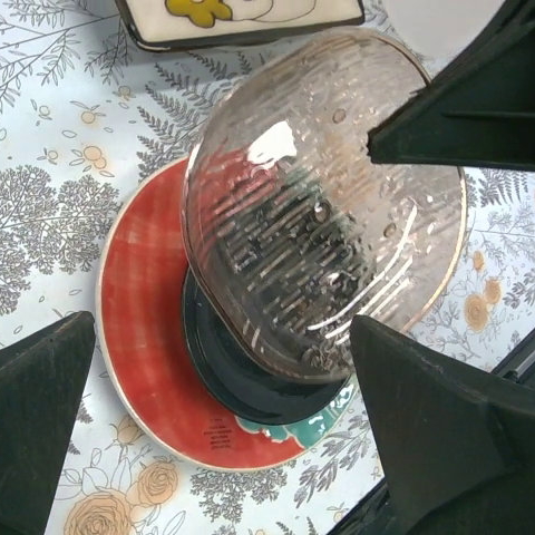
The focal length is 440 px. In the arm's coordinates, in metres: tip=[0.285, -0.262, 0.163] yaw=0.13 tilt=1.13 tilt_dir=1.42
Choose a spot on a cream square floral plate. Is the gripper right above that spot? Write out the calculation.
Cream square floral plate: pixel (161, 25)
Spot straight below the gripper: (119, 335)
Gap right in the image ≈ 0.008 m
Gap up in the image ≈ 0.186 m
Image right, in the arm's axes = (cos(yaw), sin(yaw)) = (cos(0.13), sin(0.13)) = (0.992, 0.130)
Image up, in the arm's axes = (-sin(yaw), cos(yaw)) = (-0.130, 0.992)
Move = gap right * image right + gap up * image up = 0.008 * (0.992, 0.130) + 0.186 * (-0.130, 0.992) = (-0.016, 0.186) m
Target = tip + move = (0.285, -0.262) + (-0.016, 0.186) = (0.269, -0.076) m
Distance to move = sqrt((-0.016)^2 + 0.186^2) = 0.187 m
Lined up (within 0.02 m)? 0.187 >= 0.02, so no
